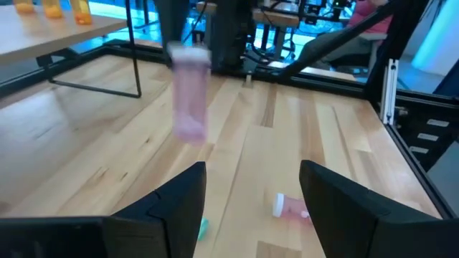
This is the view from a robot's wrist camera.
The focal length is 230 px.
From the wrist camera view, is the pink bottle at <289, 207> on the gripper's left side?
No
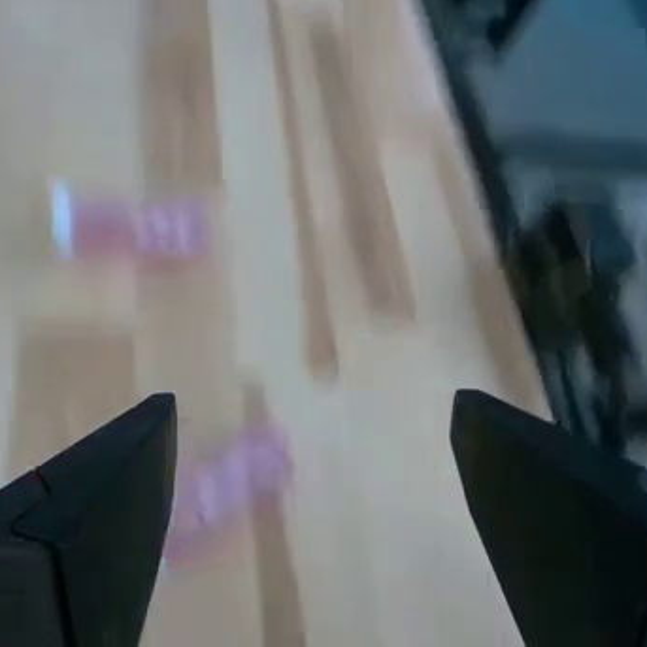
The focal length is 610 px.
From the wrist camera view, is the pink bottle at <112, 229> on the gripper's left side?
Yes
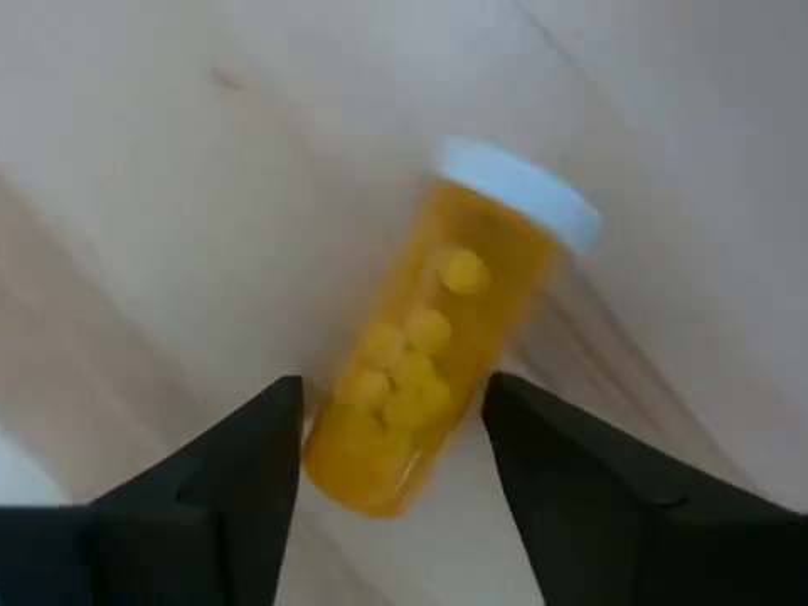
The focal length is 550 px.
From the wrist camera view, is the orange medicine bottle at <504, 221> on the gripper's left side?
No
